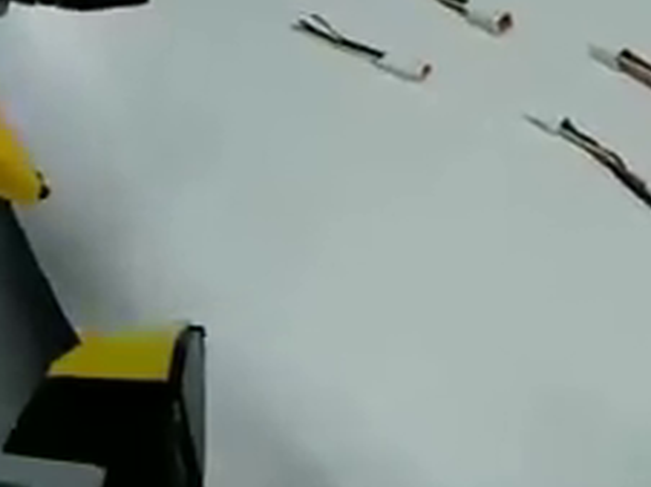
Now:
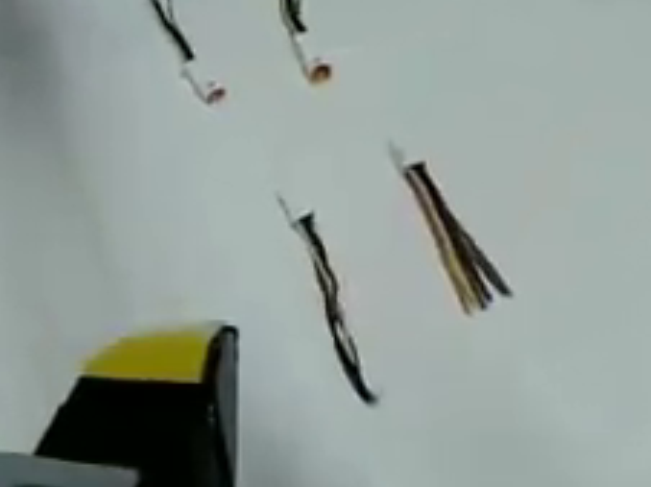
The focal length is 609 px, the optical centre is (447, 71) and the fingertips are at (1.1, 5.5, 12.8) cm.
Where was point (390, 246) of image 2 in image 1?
[640, 115]
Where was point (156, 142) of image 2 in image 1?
[395, 125]
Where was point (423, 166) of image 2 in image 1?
[628, 51]
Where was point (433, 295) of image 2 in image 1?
out of view
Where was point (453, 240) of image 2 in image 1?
out of view
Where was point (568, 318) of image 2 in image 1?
out of view
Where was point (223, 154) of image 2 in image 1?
[459, 109]
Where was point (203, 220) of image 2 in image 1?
[478, 162]
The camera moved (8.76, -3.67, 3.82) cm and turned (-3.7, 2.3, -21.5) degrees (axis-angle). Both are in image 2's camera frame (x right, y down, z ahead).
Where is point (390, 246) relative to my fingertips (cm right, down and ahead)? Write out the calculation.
Same point in image 1: (640, 115)
Lens distortion: small
Without the rotation = (640, 115) rotated by (3.7, -2.3, 21.5) degrees = (591, 138)
Shift in x = 591 - 390 = 201 px
Pixels from centre = 591 - 447 = 144 px
Depth = (focal length * move right - pixels from centre * move ahead) / shift = (609 * 8.76 - 144 * 3.82) / 201 = (5334.84 - 550.08) / 201 = 4784.76 / 201 = 23.8 cm
Right of the camera ≈ -2.3 cm
Down from the camera ≈ 7.1 cm
Offset = (right, down, depth) - fingertips = (-2.3, 7.1, 23.8) - (1.1, 5.5, 12.8) = (-3.4, 1.6, 11.0) cm
Between the fingers? no
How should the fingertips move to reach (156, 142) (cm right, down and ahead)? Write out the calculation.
Same point in image 1: (395, 125)
Lens distortion: too large to triangulate
Estimated depth ≈ 24.2 cm
Right of the camera ≈ -12.6 cm
Down from the camera ≈ 3.1 cm
Offset = (right, down, depth) - fingertips = (-12.6, 3.1, 24.2) - (1.1, 5.5, 12.8) = (-13.7, -2.4, 11.4) cm
Between the fingers? no
